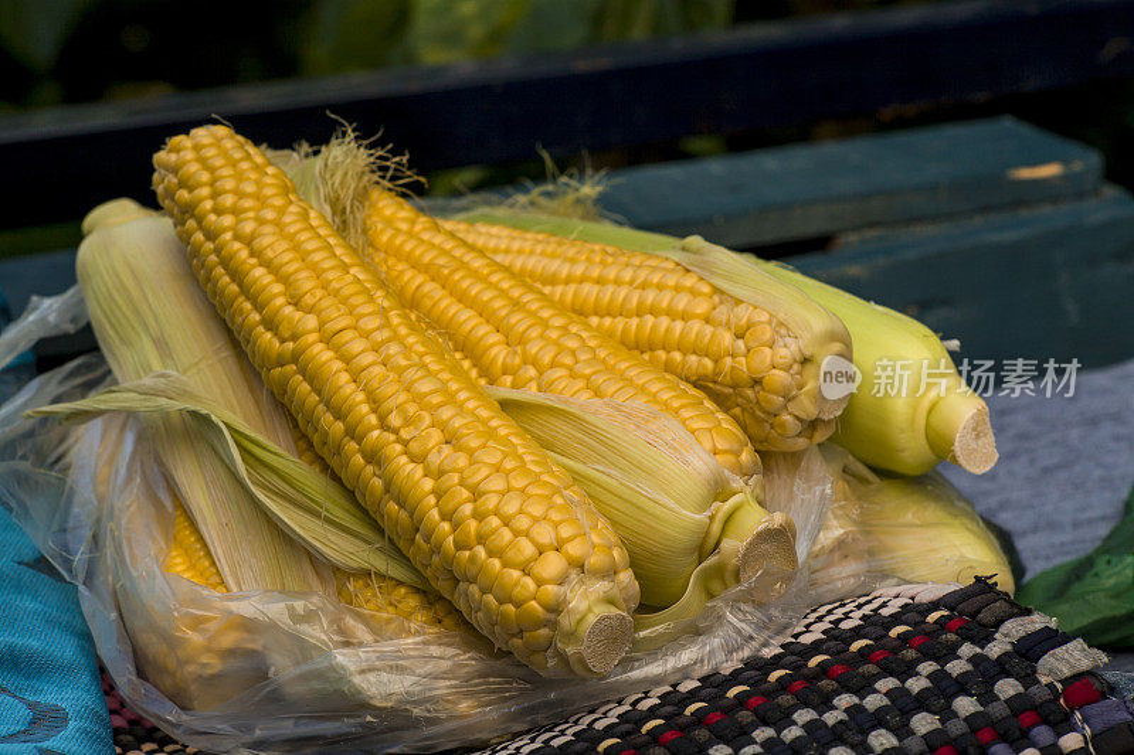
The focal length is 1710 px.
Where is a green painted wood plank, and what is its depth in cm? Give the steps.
Position in the image: (854, 182)
Endpoints: (607, 207), (1100, 160)
Apparent size = √((1100 - 607)² + (207 - 160)²) = 495 px
Actual size ≈ 20.0 cm
Distance = focal length × actual size / apparent size = 1710 × 20.0 / 495 = 69.1 cm
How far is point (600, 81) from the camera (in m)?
0.688
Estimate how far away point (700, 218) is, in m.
0.650
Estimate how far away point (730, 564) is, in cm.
41.4
